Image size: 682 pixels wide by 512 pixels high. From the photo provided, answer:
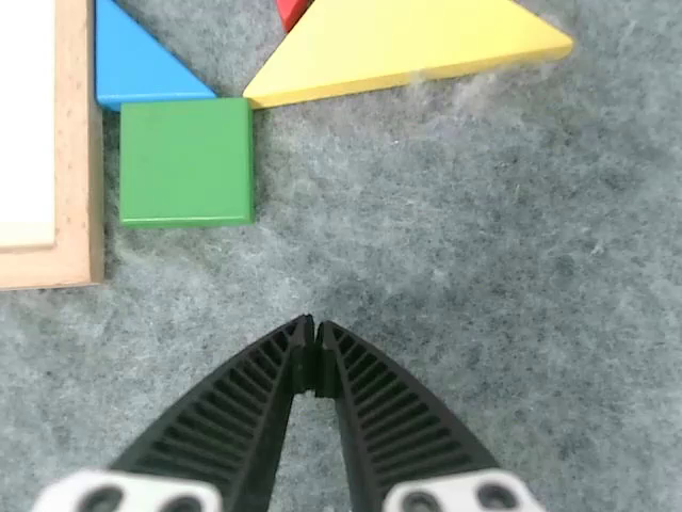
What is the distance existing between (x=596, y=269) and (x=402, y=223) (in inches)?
2.26

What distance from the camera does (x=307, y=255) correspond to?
139 millimetres

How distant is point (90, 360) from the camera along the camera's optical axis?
0.135m

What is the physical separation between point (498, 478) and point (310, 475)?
0.236 ft

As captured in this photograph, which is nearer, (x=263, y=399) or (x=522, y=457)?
(x=263, y=399)

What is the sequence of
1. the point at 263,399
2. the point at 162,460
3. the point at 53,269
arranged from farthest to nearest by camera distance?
the point at 53,269 → the point at 263,399 → the point at 162,460

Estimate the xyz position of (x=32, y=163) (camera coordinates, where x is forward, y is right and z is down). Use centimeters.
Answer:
(14.0, -9.2, -2.7)

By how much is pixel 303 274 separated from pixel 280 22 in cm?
7.8

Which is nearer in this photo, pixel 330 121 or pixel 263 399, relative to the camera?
pixel 263 399

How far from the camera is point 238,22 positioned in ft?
0.484

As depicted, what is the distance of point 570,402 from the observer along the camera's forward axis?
135mm

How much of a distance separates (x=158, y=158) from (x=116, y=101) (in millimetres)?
21

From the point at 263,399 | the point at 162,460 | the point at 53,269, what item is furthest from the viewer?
the point at 53,269

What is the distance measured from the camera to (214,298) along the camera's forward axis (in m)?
0.138

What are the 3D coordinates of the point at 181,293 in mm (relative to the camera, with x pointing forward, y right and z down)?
(138, -49, 11)

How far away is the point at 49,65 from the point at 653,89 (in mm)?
181

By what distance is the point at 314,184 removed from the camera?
0.142 m

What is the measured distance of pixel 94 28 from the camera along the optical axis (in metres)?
0.137

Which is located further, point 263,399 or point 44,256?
point 44,256

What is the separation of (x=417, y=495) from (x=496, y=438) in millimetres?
70

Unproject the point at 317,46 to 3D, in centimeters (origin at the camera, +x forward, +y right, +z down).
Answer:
(13.8, -1.0, -6.0)

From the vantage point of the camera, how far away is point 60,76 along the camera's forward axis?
0.439 ft

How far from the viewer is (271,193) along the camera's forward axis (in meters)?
0.141
